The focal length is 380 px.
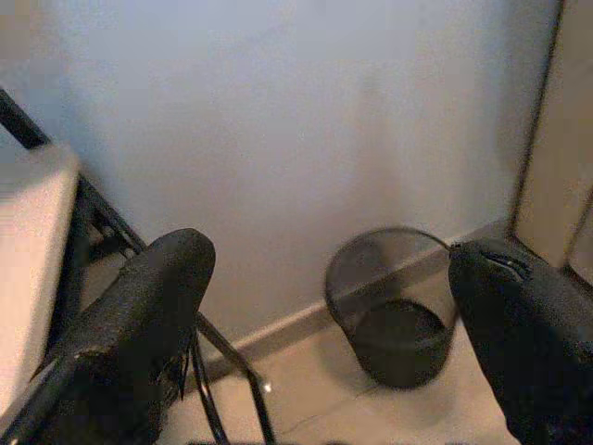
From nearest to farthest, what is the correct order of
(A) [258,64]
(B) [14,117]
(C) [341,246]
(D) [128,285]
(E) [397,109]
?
(D) [128,285] < (B) [14,117] < (A) [258,64] < (E) [397,109] < (C) [341,246]

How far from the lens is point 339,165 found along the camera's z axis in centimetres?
65.8

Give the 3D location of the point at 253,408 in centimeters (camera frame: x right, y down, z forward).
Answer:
(-10.2, 41.1, 83.2)

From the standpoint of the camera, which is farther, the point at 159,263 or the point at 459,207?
the point at 459,207

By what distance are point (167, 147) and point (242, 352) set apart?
0.544m

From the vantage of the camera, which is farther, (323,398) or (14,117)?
(323,398)

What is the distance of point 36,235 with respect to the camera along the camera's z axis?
31.6 centimetres

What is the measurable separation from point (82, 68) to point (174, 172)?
0.171 m

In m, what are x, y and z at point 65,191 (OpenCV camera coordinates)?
(-0.241, -0.031, 0.386)

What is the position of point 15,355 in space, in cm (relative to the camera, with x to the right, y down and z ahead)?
(-17.7, 8.3, 23.4)

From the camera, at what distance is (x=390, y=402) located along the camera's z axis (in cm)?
81.7

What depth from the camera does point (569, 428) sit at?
60 mm

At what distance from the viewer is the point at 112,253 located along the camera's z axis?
1.620 feet

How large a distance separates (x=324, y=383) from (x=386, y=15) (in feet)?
2.403

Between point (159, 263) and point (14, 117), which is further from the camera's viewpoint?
point (14, 117)

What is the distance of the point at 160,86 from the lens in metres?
0.476

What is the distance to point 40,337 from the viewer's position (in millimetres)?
262

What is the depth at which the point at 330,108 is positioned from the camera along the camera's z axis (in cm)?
58.4

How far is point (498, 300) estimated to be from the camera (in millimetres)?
76

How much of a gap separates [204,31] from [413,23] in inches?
11.83

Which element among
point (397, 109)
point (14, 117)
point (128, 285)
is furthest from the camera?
point (397, 109)

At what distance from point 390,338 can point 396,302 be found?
87mm

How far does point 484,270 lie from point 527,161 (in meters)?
0.894
